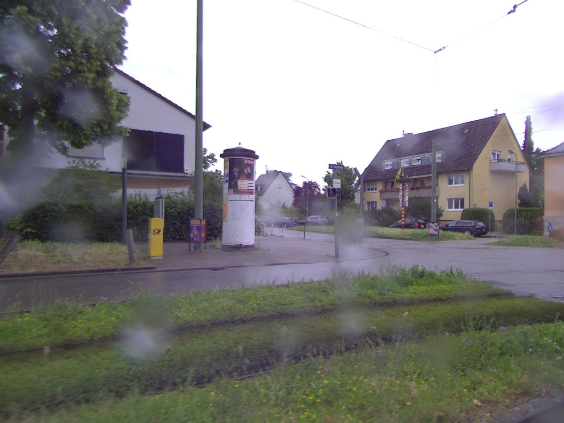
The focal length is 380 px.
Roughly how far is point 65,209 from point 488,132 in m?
43.9

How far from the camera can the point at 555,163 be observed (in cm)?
3113

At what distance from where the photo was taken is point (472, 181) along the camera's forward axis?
41.9 m

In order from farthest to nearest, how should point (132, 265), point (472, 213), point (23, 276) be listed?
point (472, 213)
point (132, 265)
point (23, 276)

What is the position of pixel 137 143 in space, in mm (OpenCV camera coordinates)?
(-8562, -3859, 22418)

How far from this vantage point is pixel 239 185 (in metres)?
15.5

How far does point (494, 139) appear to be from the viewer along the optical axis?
4399cm

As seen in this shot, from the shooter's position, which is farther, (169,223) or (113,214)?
(169,223)

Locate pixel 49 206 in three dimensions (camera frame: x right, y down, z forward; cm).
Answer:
(-983, -21, 1611)

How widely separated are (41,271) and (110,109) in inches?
227

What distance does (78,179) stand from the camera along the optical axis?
17.6 metres

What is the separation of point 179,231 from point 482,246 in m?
14.8

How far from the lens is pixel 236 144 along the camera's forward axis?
625 inches

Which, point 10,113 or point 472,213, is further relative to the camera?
point 472,213

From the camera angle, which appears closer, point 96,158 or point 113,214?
point 113,214

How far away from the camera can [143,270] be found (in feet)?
34.3

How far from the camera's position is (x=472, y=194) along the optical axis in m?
41.9

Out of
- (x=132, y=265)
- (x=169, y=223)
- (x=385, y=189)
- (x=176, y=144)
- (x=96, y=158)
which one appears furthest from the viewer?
(x=385, y=189)

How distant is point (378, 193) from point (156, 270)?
45.3 metres

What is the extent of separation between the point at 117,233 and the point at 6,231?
6.01 metres

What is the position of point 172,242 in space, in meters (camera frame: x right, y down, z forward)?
(-4.89, 1.31, 16.89)

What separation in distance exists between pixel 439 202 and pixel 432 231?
2204 cm

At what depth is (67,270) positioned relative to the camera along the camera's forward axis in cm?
980
